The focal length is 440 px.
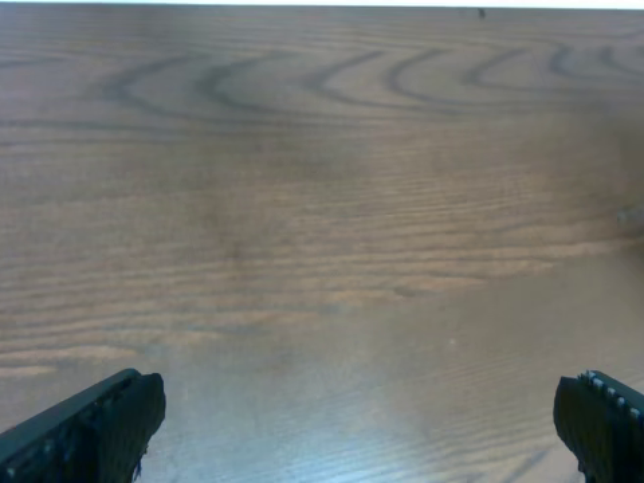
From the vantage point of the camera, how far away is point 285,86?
47.5 centimetres

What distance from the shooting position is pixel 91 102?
0.44 metres

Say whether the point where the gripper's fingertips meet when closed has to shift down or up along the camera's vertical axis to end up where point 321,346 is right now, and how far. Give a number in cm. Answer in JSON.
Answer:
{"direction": "down", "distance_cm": 6.6}

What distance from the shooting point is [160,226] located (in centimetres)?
41.7

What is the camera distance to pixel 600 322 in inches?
18.52

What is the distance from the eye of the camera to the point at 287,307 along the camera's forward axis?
1.369 feet

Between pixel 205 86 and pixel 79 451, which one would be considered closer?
pixel 79 451

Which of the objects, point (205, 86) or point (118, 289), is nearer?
point (118, 289)

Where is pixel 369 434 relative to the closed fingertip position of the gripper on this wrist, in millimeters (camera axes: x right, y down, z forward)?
(37, 145, 307)

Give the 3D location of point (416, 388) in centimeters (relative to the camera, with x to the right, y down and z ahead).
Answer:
(9.3, 14.4, 41.9)

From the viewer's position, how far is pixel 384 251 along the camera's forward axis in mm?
447

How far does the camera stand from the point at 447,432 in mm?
413

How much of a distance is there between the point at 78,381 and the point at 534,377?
1.411 feet

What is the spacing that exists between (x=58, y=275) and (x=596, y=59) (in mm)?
693

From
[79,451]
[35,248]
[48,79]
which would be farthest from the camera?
[48,79]

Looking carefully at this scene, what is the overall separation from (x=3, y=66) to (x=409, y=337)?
0.46 metres

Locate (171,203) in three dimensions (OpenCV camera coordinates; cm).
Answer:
(-14.0, -3.6, 42.4)

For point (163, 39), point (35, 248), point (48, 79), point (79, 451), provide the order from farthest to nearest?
point (163, 39), point (48, 79), point (35, 248), point (79, 451)

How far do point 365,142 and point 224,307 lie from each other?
0.744ft

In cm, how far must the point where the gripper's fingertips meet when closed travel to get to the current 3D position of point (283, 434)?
32.8

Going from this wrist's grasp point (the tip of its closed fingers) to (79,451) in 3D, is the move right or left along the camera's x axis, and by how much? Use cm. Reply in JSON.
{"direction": "left", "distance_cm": 5.0}

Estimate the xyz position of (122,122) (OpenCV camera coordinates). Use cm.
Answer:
(-19.0, -11.4, 43.6)

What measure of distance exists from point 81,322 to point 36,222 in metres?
0.10

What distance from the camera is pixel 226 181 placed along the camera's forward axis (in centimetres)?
43.8

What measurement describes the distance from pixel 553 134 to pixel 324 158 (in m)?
0.30

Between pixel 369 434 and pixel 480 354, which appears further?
pixel 480 354

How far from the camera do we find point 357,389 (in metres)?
0.41
